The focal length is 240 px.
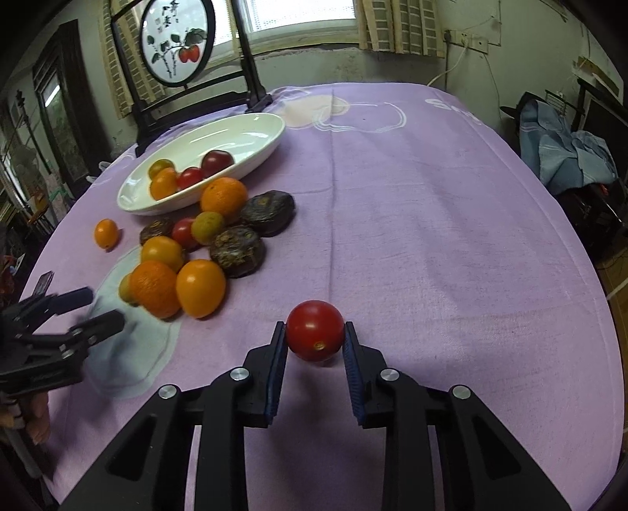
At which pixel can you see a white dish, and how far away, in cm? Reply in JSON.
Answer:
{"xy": [251, 130], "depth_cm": 32.8}

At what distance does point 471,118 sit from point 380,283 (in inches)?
16.36

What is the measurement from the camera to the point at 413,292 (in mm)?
142

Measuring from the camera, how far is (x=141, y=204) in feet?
0.838

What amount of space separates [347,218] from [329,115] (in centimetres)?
24.8

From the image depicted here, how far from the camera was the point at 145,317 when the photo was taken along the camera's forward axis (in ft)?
0.527

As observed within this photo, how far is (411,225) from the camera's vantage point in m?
0.175

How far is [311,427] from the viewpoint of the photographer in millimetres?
105

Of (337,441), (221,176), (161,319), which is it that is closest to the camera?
(337,441)

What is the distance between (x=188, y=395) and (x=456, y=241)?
18.7 centimetres

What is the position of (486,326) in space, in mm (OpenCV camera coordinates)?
(105, 36, 118)

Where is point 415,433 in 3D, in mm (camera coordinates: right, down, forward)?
(26, 43, 48)

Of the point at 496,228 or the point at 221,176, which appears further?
the point at 221,176

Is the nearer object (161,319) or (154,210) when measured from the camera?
(161,319)

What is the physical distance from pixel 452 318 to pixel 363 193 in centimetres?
13.4

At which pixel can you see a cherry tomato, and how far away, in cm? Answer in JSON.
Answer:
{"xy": [314, 328], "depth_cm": 10.2}

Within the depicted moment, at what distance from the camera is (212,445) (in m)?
0.044

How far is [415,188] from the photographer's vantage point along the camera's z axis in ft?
0.664

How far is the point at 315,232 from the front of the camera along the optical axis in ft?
0.618
